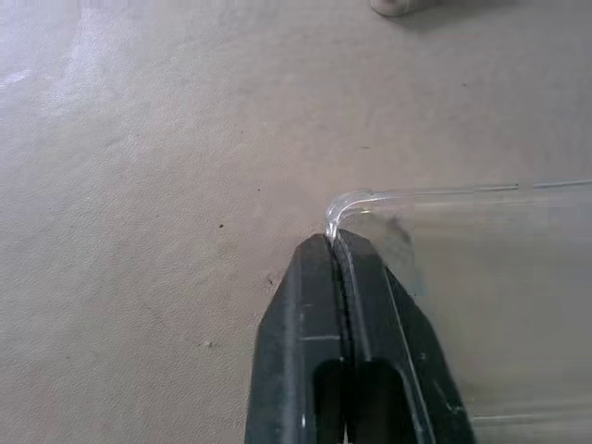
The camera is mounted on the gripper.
range to pixel (189, 355) ... 91 mm
depth at pixel (169, 136) ... 124 mm
pixel (213, 339) depth (from camera) ... 93 mm
pixel (213, 339) to pixel (511, 149) dist ... 118 mm
pixel (511, 149) depth (from camera) ... 128 mm
pixel (141, 110) z-depth ... 129 mm
